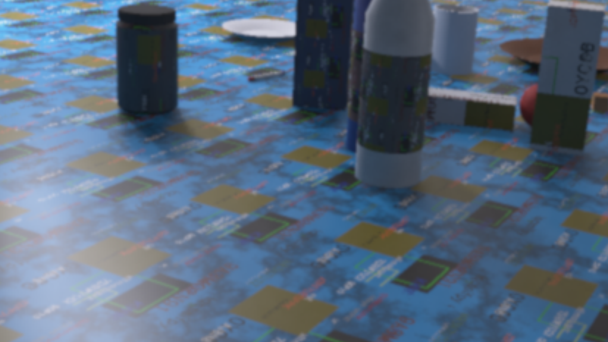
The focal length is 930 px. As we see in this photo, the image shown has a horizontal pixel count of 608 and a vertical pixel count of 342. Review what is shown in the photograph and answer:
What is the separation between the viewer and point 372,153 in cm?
103.4

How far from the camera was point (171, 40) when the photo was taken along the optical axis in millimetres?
1232

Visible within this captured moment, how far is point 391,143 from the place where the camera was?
102.2 cm

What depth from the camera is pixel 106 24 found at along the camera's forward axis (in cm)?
179.4

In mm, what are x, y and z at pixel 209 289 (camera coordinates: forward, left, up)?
(792, 79, -100)

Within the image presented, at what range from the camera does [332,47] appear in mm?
1294

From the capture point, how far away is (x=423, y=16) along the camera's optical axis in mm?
984

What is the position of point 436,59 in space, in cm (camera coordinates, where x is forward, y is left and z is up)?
(156.3, -22.4, 18.8)

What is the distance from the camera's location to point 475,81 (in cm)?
152.4

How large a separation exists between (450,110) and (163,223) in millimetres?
510

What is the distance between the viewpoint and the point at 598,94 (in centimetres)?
139.1

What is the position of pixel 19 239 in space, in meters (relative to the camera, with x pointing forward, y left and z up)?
(0.871, 0.257, -0.063)

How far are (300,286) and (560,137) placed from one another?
1.708 feet

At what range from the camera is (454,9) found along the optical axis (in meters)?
1.593
